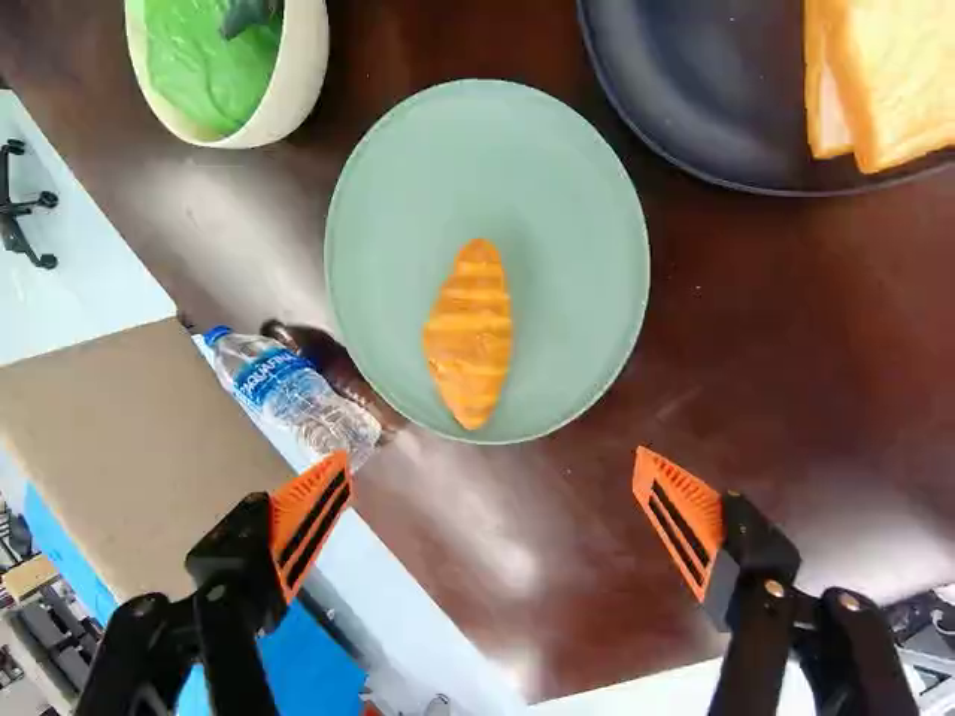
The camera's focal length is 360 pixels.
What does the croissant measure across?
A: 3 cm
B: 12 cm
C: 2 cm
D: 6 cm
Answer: D
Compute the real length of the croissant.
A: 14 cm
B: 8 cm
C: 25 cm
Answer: A
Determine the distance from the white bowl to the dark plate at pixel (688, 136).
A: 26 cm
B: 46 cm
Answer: A
